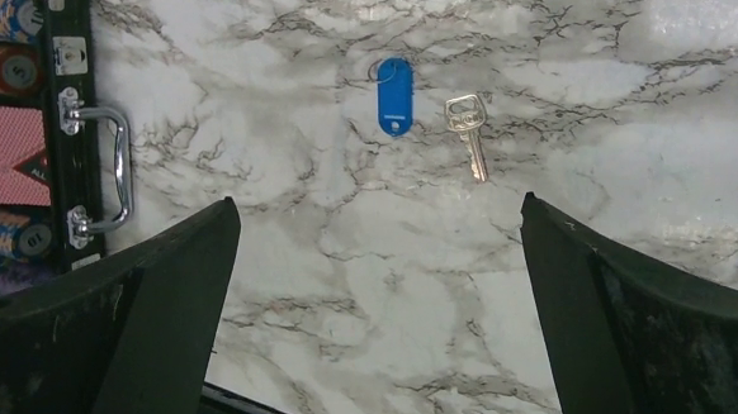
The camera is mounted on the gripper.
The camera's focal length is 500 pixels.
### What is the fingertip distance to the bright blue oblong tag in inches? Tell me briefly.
Around 6.9 inches, I'd say.

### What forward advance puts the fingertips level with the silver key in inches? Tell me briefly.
5.1 inches forward.

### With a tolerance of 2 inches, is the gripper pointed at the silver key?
Nope

